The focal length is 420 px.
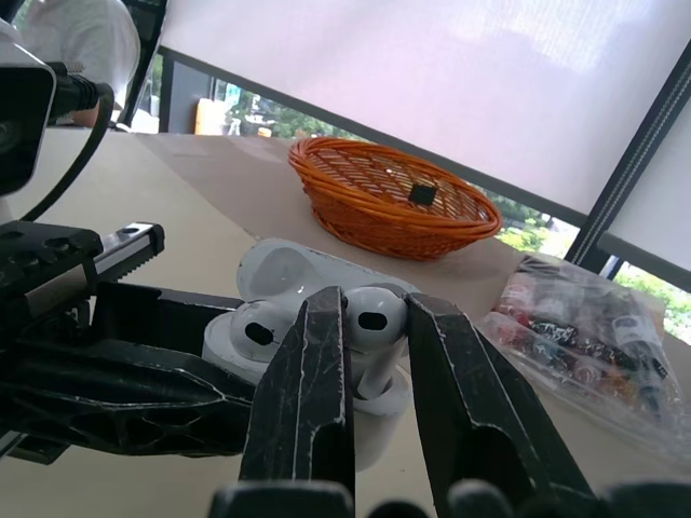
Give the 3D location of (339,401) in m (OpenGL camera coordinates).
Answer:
(-0.001, -0.020, -0.061)

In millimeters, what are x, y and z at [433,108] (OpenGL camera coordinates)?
(176, 311, -858)

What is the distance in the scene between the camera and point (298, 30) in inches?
40.27

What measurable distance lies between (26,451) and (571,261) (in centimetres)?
73.3

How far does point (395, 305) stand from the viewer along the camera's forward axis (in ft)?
0.32

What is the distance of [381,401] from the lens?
0.11 meters

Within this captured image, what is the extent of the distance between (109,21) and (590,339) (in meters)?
1.19

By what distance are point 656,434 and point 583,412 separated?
4.8 centimetres

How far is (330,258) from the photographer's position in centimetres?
12.2

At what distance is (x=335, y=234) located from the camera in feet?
1.60

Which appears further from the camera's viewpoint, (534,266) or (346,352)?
(534,266)

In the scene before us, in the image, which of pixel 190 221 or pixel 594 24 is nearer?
pixel 190 221

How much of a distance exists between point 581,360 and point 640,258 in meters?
0.40

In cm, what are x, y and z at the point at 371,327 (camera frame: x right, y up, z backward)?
(0.6, -1.5, -9.5)

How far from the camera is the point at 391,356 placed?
0.10 m

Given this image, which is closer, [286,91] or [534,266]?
[534,266]

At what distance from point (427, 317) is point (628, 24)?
0.79 m

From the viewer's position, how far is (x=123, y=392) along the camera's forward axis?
9.5 cm

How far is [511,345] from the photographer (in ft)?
1.17

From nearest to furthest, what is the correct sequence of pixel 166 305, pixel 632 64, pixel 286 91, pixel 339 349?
1. pixel 339 349
2. pixel 166 305
3. pixel 632 64
4. pixel 286 91

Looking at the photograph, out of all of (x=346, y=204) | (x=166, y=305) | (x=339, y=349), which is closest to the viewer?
(x=339, y=349)

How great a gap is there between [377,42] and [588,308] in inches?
29.61

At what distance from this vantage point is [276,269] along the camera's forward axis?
11.8cm
